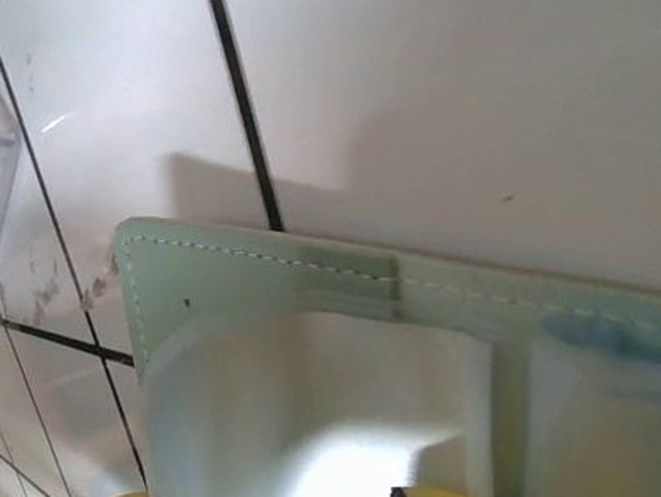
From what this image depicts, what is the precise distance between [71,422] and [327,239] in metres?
0.181

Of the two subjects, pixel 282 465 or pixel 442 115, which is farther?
pixel 282 465

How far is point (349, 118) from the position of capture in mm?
90

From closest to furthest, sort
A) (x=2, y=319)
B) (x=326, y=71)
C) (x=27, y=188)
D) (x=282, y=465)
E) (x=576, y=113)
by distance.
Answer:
1. (x=576, y=113)
2. (x=326, y=71)
3. (x=282, y=465)
4. (x=27, y=188)
5. (x=2, y=319)

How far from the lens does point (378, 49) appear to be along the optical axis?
0.083 m

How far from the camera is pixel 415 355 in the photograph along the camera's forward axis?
9.0 centimetres

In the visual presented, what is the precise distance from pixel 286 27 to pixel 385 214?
0.029m

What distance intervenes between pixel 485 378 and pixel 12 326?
0.743 feet

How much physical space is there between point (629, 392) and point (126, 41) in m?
0.102

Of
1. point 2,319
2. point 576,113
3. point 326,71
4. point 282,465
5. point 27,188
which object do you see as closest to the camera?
point 576,113

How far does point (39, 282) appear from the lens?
21.1 cm

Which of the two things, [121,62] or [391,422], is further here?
[121,62]

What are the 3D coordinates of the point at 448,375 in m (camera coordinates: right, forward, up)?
(0.015, 0.088, -0.017)

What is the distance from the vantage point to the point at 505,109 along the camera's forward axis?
74mm

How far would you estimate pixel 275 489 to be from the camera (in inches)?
4.67

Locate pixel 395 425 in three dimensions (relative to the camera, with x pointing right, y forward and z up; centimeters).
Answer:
(0.9, 9.7, -2.6)

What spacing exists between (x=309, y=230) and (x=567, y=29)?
4.9 cm

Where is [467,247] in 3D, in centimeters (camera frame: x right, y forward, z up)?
(1.7, 8.4, 0.0)

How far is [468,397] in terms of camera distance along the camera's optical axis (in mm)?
87

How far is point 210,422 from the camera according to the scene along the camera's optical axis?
0.121m

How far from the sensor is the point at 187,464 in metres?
0.124

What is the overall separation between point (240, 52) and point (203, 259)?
3.8cm

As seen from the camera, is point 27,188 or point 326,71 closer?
point 326,71
